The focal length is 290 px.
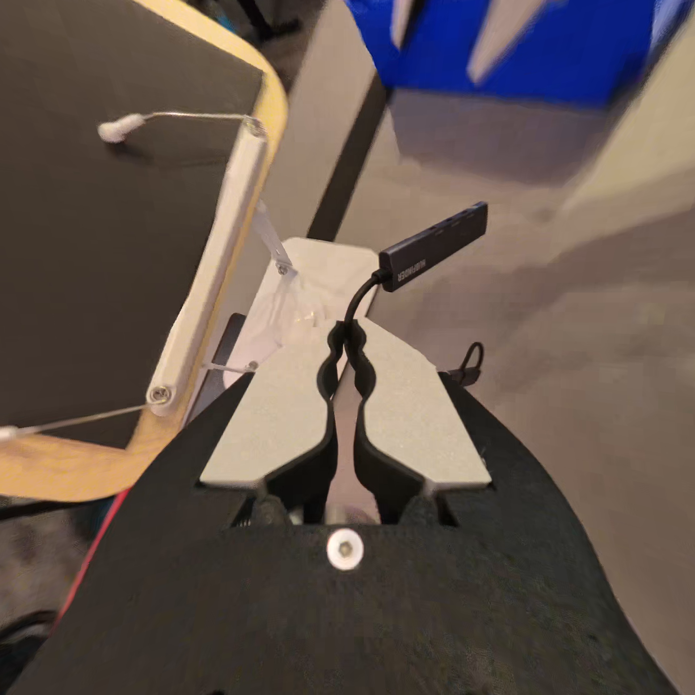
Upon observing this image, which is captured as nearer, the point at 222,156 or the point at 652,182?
the point at 222,156

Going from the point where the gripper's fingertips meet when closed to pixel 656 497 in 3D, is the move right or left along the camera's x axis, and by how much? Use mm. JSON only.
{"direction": "right", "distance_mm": 221}

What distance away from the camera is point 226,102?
211 mm

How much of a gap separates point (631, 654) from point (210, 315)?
0.221 m

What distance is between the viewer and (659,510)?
0.677ft

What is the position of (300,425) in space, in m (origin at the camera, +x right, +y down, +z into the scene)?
(-0.012, 0.020, 0.076)

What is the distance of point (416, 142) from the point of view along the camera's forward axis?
36.0 centimetres

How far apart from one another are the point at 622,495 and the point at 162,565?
29.7 cm

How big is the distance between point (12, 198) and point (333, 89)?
0.442 m

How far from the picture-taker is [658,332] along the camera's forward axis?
0.229m

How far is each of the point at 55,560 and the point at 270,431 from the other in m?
2.362

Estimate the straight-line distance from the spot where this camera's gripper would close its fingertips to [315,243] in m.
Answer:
0.276

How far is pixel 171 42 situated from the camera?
201mm

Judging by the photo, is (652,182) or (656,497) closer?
(656,497)

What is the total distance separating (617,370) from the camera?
234 mm

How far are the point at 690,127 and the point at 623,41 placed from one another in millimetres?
101

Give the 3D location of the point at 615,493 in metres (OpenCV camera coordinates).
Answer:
(0.200, 0.109, 0.218)

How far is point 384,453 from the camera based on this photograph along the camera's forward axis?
0.225 ft

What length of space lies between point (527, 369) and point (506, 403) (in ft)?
0.118

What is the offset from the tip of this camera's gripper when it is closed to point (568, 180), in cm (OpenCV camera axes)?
(21.2, -14.9, 13.8)

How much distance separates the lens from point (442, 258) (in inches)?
6.12

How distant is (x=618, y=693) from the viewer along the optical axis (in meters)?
0.036

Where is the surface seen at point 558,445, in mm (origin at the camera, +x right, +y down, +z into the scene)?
(172, 80, 238)

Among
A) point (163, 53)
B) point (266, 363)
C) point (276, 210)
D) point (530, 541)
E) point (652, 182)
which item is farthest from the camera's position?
point (276, 210)

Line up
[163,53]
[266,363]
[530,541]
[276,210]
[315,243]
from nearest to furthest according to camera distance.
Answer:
[530,541]
[266,363]
[163,53]
[315,243]
[276,210]

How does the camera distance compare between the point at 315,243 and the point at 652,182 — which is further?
the point at 315,243

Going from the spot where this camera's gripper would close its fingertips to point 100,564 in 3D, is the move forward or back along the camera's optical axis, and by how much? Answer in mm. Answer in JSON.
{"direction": "back", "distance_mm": 92}
